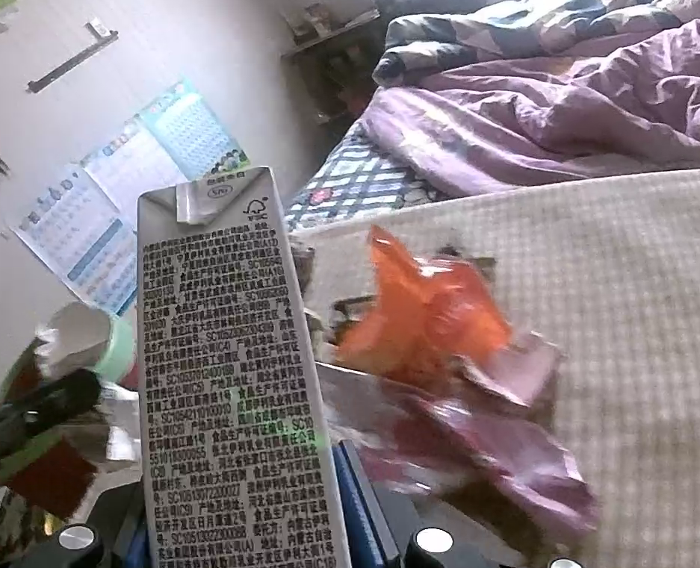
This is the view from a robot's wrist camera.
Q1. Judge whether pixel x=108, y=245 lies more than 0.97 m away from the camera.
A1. Yes.

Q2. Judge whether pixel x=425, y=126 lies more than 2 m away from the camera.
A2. No.

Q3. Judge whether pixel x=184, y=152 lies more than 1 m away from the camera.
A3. Yes.

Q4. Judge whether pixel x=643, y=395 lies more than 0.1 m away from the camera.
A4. Yes.

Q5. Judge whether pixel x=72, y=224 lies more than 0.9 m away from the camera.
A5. Yes.

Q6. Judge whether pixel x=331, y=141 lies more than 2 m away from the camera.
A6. Yes.

